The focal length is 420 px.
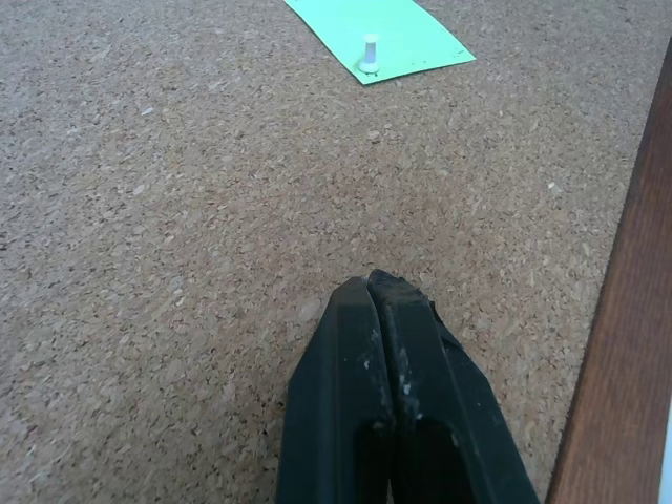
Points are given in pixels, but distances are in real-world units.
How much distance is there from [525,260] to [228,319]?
81 millimetres

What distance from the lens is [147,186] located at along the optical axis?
0.403 ft

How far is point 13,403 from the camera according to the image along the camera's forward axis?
0.291 ft

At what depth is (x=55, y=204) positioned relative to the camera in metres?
0.118

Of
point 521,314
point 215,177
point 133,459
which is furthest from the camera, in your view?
point 215,177

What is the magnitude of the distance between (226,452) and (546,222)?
105 millimetres

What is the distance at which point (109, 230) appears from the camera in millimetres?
114

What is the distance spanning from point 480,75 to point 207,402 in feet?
0.491

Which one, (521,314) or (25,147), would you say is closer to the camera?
(521,314)

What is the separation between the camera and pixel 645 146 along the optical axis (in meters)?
0.139

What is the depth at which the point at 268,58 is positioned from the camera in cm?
16.0

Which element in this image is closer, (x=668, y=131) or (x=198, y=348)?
(x=198, y=348)

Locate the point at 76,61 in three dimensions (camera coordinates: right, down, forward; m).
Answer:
(-0.099, -0.074, 0.155)

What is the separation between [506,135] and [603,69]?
0.211ft

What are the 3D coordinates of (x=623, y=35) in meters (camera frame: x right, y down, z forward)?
(0.126, -0.097, 0.179)

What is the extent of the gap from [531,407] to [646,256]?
0.190ft

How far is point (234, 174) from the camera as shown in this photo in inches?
4.97

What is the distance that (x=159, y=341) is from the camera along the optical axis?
9.7 cm

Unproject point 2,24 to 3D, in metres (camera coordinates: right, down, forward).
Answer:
(-0.136, -0.094, 0.166)

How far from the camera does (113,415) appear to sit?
0.088 meters

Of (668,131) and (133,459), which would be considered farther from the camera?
(668,131)

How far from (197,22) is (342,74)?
0.227 feet

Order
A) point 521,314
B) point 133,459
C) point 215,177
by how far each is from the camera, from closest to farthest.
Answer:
point 133,459 < point 521,314 < point 215,177
